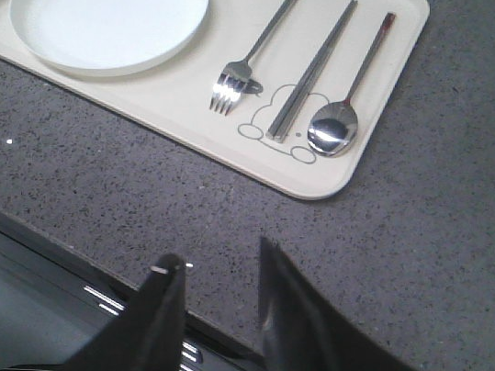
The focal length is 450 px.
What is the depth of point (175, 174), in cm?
34.8
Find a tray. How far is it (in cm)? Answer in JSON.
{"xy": [166, 96], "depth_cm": 38.8}
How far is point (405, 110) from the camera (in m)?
0.382
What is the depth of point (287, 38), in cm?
42.7
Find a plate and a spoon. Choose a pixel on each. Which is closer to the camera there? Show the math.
Plate: at (96, 14), depth ≈ 44.0 cm
Spoon: at (333, 124), depth ≈ 36.3 cm
Compare the depths: 36.3 < 44.0
Closer to the camera: spoon
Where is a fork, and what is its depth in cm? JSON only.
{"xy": [233, 83], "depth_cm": 39.2}
